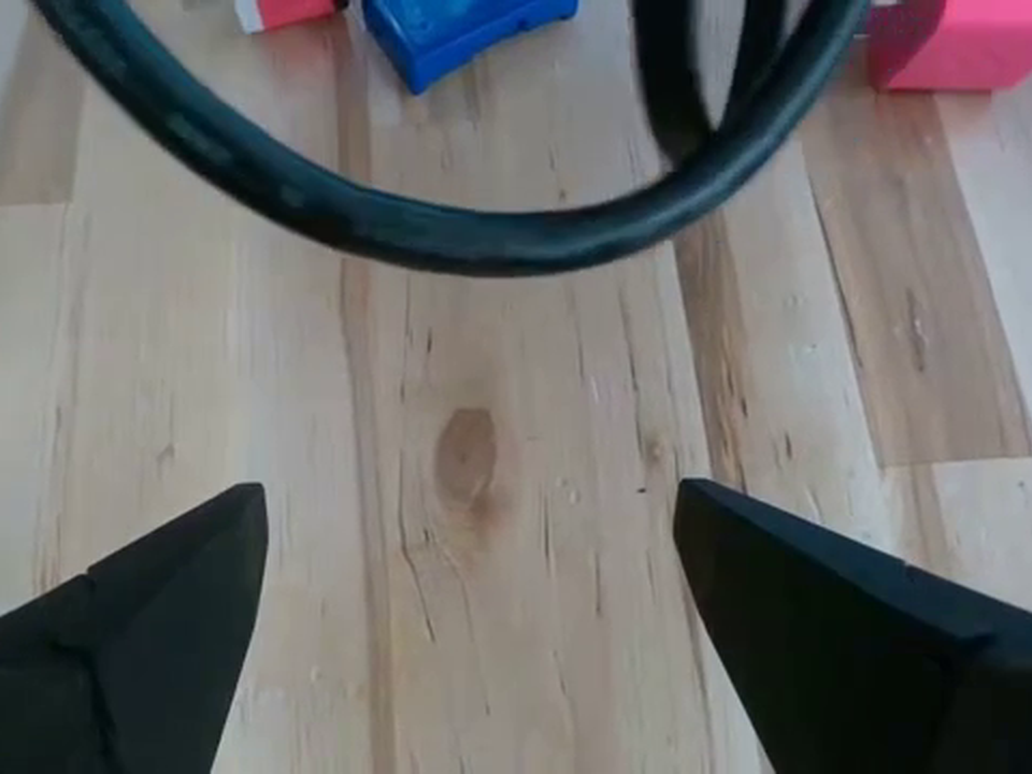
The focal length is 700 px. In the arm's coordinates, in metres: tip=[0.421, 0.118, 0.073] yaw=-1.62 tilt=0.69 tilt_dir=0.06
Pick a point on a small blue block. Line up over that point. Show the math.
Small blue block: pixel (433, 33)
Where the gripper would land: (488, 554)
Error right in the picture ≈ -0.013 m
Error up in the picture ≈ 0.153 m
Picture right, in the arm's axes = (cos(yaw), sin(yaw)) = (cos(-1.62), sin(-1.62)) = (-0.049, -0.999)
Picture up, in the arm's axes = (-sin(yaw), cos(yaw)) = (0.999, -0.049)
Move = error right × picture right + error up × picture up = -0.013 × (-0.049, -0.999) + 0.153 × (0.999, -0.049) = (0.153, 0.005) m
New position = tip + move = (0.421, 0.118) + (0.153, 0.005) = (0.574, 0.123) m
Distance to move = √(0.153² + 0.005²) = 0.153 m
Lined up before the move (within 0.02 m)? 0.153 ≥ 0.02, so no
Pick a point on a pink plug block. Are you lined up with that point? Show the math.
Pink plug block: pixel (949, 44)
Where the gripper would land: (488, 554)
Error right in the picture ≈ 0.133 m
Error up in the picture ≈ 0.137 m
Picture right, in the arm's axes = (cos(yaw), sin(yaw)) = (cos(-1.62), sin(-1.62)) = (-0.049, -0.999)
Picture up, in the arm's axes = (-sin(yaw), cos(yaw)) = (0.999, -0.049)
Move = error right × picture right + error up × picture up = 0.133 × (-0.049, -0.999) + 0.137 × (0.999, -0.049) = (0.130, -0.140) m
New position = tip + move = (0.421, 0.118) + (0.130, -0.140) = (0.551, -0.022) m
Distance to move = √(0.130² + (-0.140)²) = 0.191 m
Lined up (within 0.02 m)? 0.191 ≥ 0.02, so no
